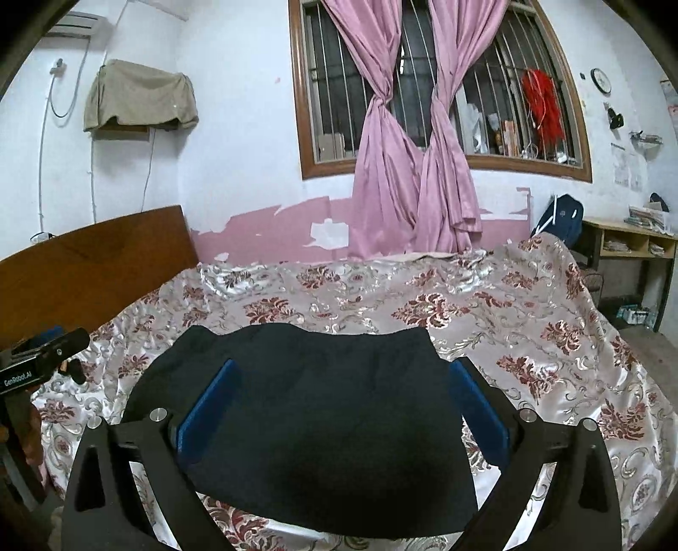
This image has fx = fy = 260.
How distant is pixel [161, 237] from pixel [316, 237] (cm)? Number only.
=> 92.3
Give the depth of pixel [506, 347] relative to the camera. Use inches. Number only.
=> 20.0
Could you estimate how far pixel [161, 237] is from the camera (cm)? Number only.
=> 123.5
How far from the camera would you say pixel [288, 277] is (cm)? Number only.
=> 109.7
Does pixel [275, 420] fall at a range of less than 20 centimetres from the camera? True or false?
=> False.
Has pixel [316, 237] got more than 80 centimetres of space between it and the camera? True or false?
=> True.
